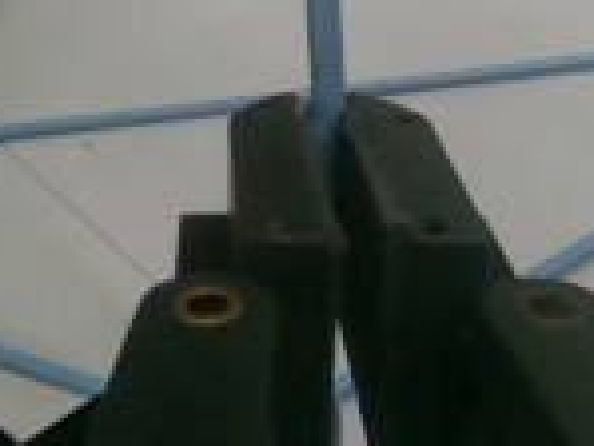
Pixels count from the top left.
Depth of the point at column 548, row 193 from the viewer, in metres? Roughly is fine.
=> Around 0.25 m
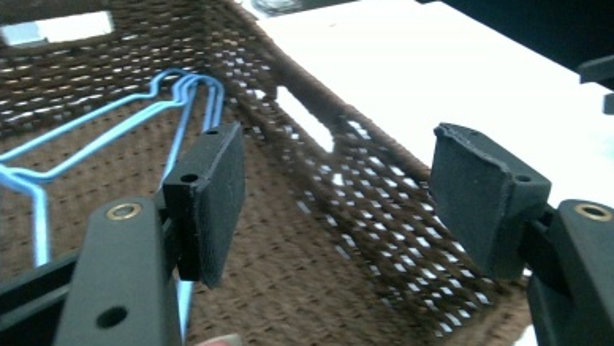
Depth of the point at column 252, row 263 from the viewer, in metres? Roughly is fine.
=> Around 0.26 m
